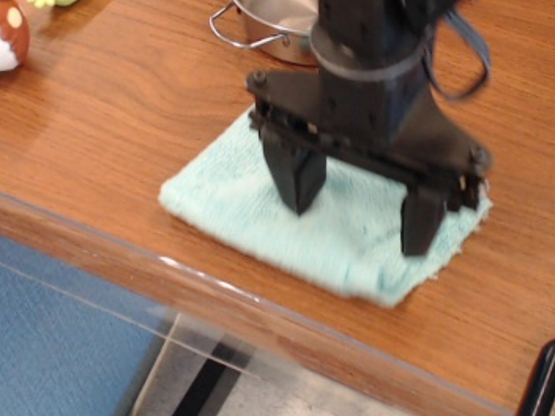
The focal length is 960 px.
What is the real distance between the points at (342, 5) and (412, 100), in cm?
6.8
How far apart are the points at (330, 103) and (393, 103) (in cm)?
2.5
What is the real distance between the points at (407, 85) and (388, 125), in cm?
1.7
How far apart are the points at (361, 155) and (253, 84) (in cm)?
5.1
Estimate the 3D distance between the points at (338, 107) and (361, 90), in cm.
1.7
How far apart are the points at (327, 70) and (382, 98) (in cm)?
2.4
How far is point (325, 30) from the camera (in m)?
0.329
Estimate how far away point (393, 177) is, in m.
0.378
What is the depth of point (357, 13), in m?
0.310
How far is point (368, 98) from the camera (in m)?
0.340
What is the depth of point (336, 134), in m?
0.362
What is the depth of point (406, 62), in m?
0.324
